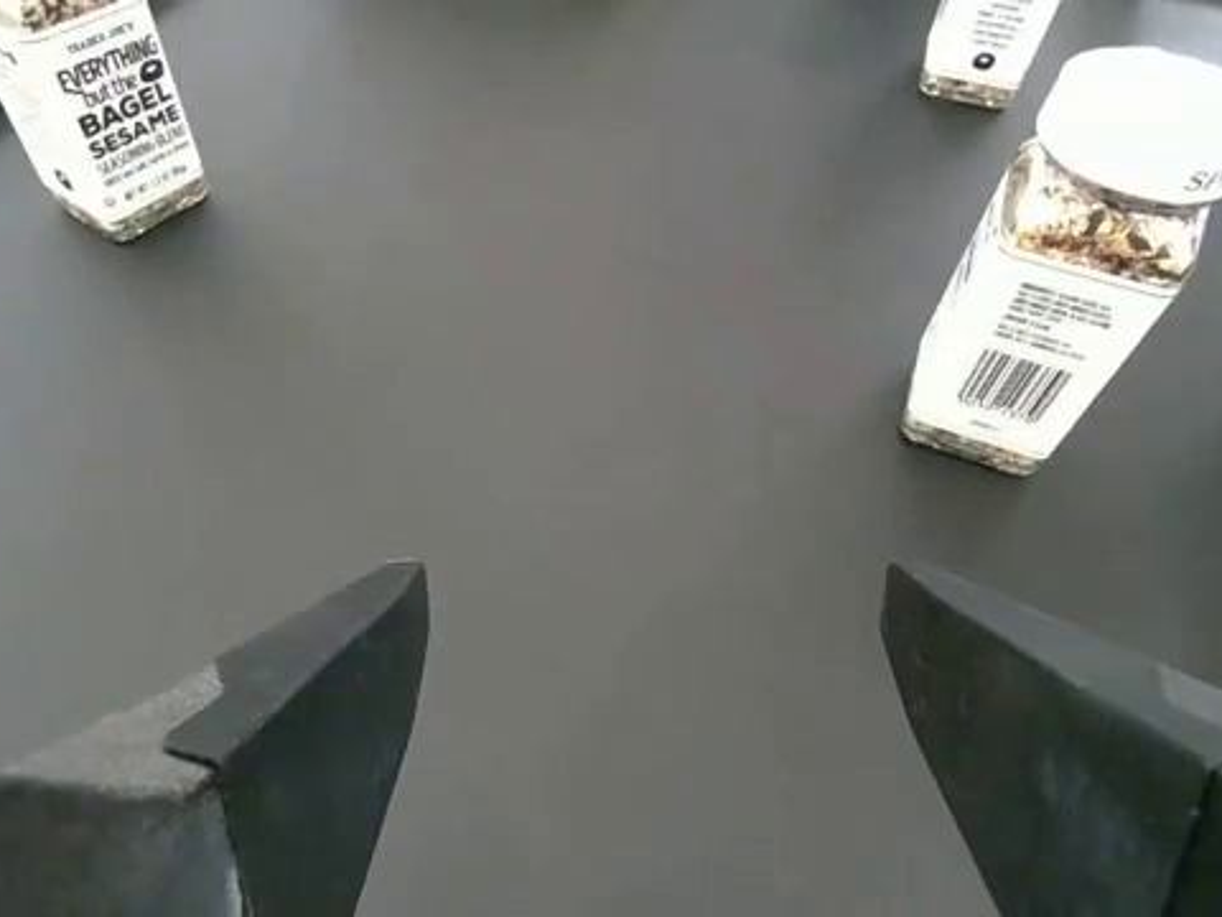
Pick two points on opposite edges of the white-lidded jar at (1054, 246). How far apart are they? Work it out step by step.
True span ~ 4.6 cm
Endpoints: (988, 210), (1165, 307)
Apparent span = sqrt((1165 - 988)**2 + (307 - 210)**2) = 202 px
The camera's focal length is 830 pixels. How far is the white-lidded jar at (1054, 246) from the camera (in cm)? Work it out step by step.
Distance = focal length * true span / apparent span = 830 * 4.6 / 202 = 18.9 cm
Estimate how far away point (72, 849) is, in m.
0.044
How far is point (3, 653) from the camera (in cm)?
19.9
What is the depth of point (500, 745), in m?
0.192
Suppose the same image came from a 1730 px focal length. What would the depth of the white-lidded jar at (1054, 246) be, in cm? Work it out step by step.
Distance = focal length * true span / apparent span = 1730 * 4.6 / 202 = 39.4 cm
